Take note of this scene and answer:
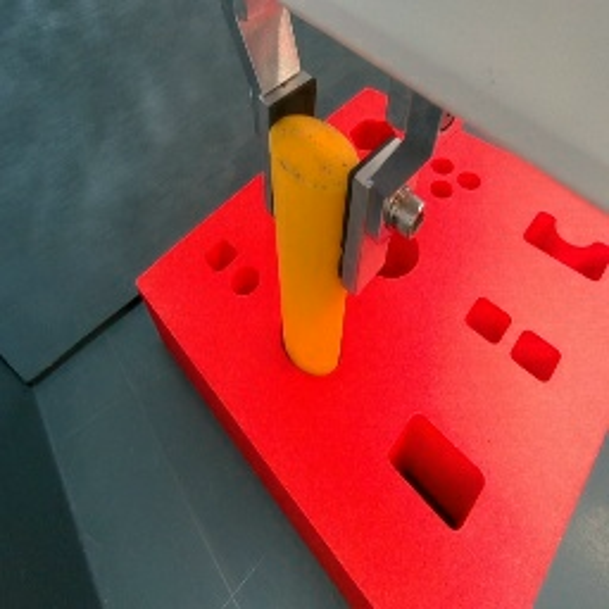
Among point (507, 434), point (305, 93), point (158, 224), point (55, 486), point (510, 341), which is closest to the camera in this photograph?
point (305, 93)

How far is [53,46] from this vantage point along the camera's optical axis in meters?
0.266

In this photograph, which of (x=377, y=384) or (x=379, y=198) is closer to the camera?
(x=379, y=198)

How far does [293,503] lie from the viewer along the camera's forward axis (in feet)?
0.542

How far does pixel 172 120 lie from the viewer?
30.0 cm

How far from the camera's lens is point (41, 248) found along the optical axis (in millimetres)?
262

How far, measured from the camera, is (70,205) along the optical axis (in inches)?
10.60

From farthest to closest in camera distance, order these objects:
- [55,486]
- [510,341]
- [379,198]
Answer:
1. [55,486]
2. [510,341]
3. [379,198]

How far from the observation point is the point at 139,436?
0.237m

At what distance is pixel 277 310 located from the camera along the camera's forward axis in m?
0.212

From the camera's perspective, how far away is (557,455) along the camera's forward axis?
0.158 meters

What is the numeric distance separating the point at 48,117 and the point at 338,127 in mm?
213

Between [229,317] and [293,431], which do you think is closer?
[293,431]

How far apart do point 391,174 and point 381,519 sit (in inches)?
4.13

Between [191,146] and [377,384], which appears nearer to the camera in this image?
[377,384]

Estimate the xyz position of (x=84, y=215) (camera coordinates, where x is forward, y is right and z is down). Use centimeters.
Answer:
(27.3, -15.7, -5.1)

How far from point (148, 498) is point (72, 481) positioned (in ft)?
0.170

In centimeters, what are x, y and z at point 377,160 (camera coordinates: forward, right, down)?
(11.2, 2.4, -3.3)

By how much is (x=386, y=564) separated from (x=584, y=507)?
0.125 metres

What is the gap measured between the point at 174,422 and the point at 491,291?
0.199 metres

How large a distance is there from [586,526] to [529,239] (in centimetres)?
12.5

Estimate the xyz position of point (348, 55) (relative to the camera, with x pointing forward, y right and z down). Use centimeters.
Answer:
(37.2, 5.1, -18.9)

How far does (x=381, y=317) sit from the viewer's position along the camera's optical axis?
0.203 m
